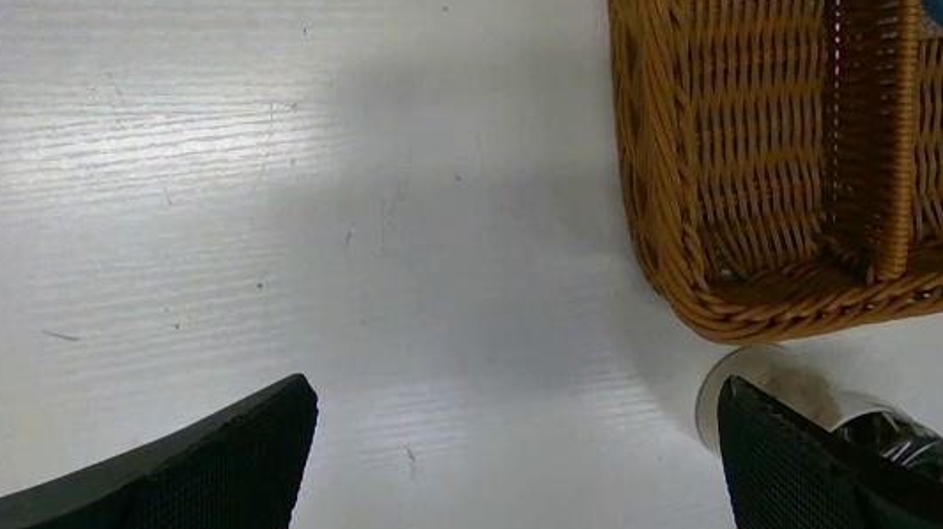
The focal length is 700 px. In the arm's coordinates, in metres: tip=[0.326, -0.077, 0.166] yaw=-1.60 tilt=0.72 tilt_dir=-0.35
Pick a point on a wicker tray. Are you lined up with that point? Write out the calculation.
Wicker tray: at (832, 168)
Where the gripper would land, going straight down: (432, 273)
Error right in the picture: about 0.181 m
Error up in the picture: about 0.044 m
Picture right, in the arm's axes = (cos(yaw), sin(yaw)) = (cos(-1.60), sin(-1.60)) = (-0.029, -1.000)
Picture up, in the arm's axes = (-sin(yaw), cos(yaw)) = (1.000, -0.029)
Move = error right * picture right + error up * picture up = 0.181 * (-0.029, -1.000) + 0.044 * (1.000, -0.029) = (0.039, -0.182) m
Goal = tip + move = (0.326, -0.077) + (0.039, -0.182) = (0.365, -0.259) m
Length of the move = sqrt(0.039^2 + (-0.182)^2) = 0.186 m
Lined up (within 0.02 m)? 0.186 >= 0.02, so no
